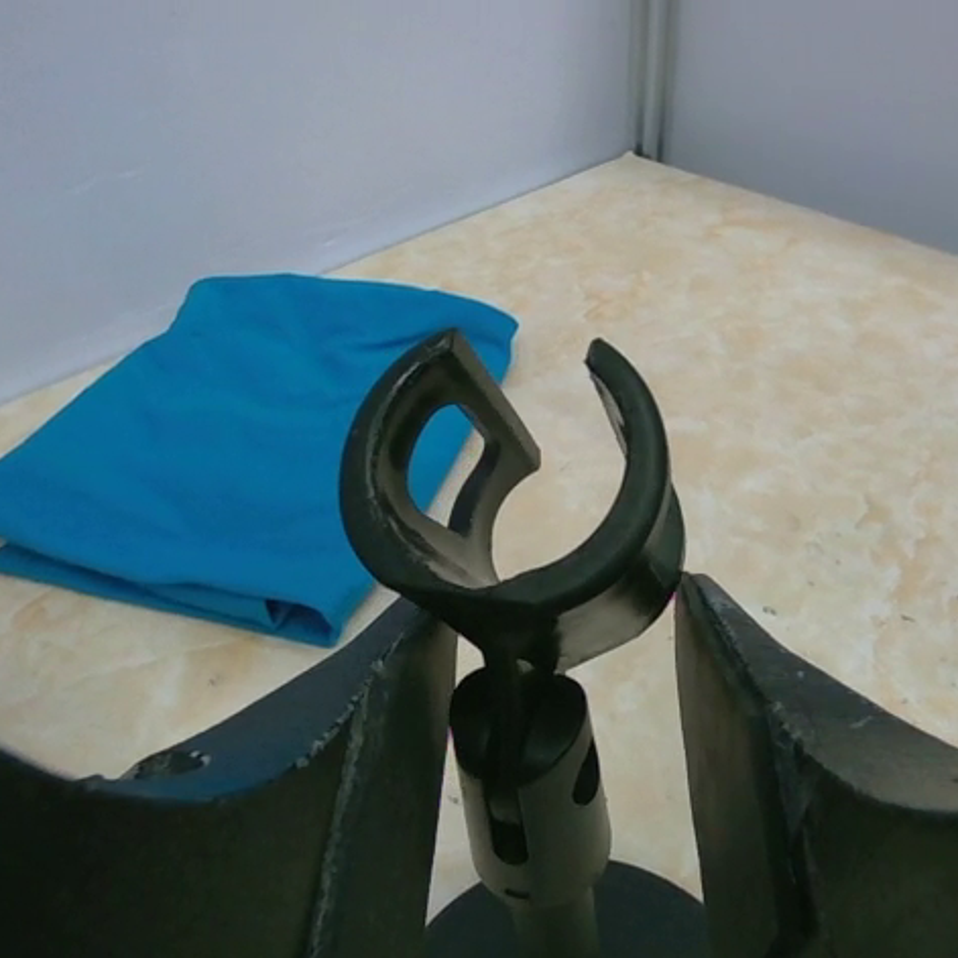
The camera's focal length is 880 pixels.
In the left-right direction, the blue cloth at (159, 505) is displaced from the claw by 181 mm to the left.
The fingertips would draw level with the blue cloth after a forward move of 163 mm.
